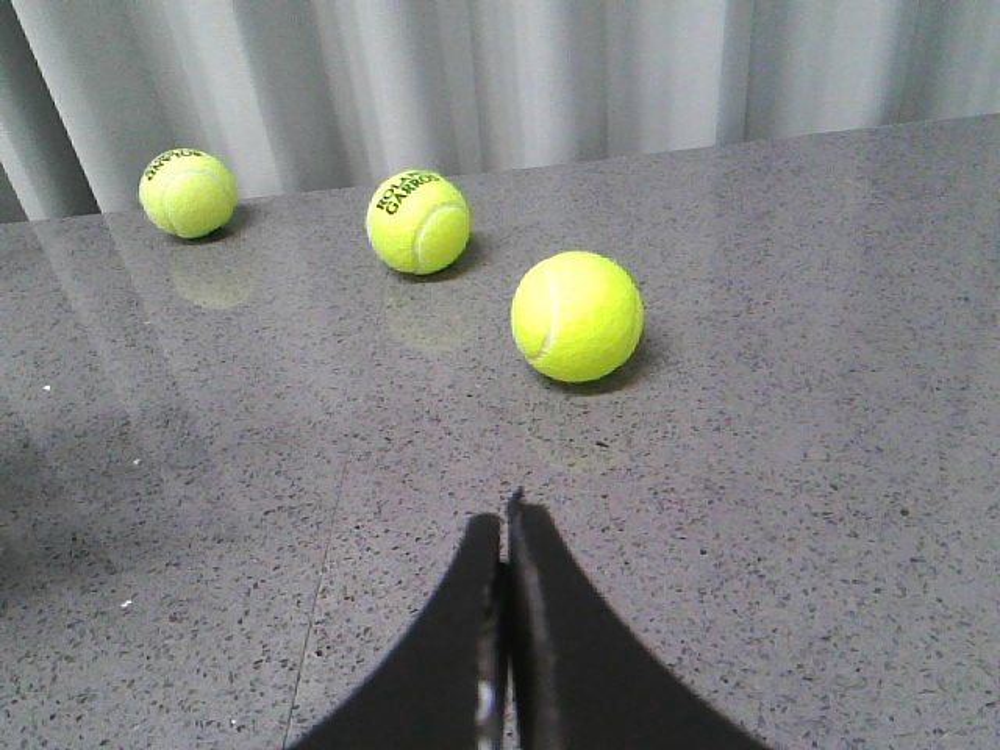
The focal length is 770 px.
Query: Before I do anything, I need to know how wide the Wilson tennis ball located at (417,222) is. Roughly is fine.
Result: The Wilson tennis ball located at (417,222) measures 0.07 m across.
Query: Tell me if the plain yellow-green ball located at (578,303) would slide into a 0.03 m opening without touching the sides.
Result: No.
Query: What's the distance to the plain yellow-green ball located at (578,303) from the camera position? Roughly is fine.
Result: From the viewpoint of this photo, the plain yellow-green ball located at (578,303) is 0.37 m away.
